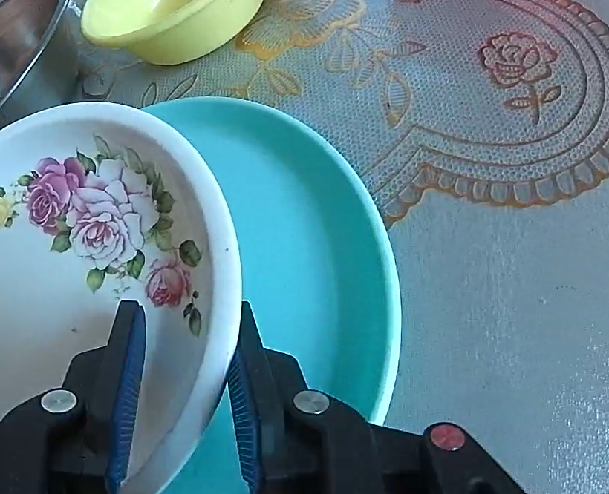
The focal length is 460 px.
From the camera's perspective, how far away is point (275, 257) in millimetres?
157

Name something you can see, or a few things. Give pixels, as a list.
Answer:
- lace-patterned table (600, 342)

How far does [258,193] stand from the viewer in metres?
0.169

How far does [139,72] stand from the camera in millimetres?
234

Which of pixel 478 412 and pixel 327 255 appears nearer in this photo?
pixel 478 412

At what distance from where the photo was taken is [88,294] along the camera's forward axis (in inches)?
5.65

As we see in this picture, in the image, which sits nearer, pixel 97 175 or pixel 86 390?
pixel 86 390

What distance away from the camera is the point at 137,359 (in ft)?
0.325

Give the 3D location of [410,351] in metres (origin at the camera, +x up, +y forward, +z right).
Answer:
(-0.031, 0.133, 0.033)

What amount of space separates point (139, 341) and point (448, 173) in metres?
0.111

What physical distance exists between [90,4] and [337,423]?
248 millimetres

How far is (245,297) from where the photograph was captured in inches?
6.07

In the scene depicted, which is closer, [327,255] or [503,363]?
[503,363]

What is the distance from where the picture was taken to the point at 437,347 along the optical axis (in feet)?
0.429

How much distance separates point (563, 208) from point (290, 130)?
0.100 m

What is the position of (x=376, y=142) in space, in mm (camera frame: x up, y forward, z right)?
(37, 164, 28)

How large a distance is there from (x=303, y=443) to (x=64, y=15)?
24.3 cm

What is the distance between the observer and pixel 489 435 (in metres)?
0.115
